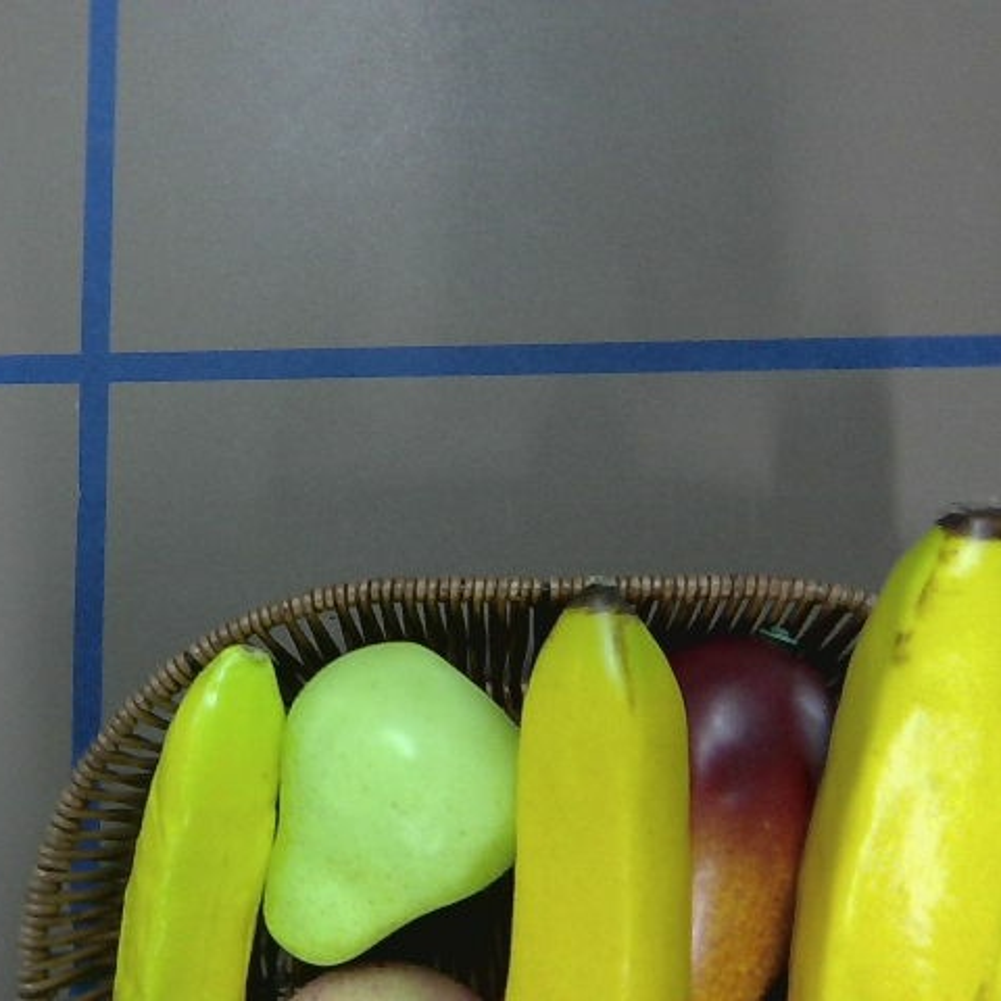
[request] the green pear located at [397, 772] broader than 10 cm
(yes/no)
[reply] no
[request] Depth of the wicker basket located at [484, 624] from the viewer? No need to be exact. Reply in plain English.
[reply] Depth: 28 cm.
